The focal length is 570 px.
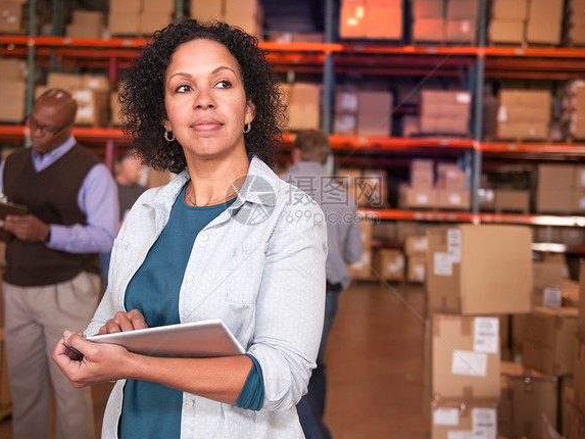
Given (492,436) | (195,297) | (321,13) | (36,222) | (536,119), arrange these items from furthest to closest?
(321,13) → (536,119) → (492,436) → (36,222) → (195,297)

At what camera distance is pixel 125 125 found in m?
1.48

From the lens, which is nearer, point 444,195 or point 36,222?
point 36,222

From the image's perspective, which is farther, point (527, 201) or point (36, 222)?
point (527, 201)

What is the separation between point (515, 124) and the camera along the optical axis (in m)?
5.57

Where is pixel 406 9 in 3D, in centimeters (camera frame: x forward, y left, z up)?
(644, -132, 242)

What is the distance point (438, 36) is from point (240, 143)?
5013mm

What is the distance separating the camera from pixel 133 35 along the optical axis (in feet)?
19.0

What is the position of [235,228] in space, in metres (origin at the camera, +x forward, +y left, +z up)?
(0.97, 0.10, -0.01)

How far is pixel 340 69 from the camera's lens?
22.4 ft

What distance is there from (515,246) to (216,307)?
6.12ft

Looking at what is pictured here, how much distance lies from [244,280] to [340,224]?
6.21 feet

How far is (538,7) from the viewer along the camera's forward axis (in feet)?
18.0

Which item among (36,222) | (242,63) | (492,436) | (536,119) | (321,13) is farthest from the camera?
(321,13)

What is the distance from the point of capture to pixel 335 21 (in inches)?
336

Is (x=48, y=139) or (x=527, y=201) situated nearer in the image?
(x=48, y=139)

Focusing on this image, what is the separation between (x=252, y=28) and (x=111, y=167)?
2089 mm

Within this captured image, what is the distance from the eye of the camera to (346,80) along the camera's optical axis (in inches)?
336

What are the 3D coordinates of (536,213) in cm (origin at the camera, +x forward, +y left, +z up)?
(599, -260, 6)

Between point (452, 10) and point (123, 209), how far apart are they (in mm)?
3691

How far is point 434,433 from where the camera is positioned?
242 centimetres

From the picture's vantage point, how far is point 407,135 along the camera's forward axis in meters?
5.82

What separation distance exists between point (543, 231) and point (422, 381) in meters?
3.55
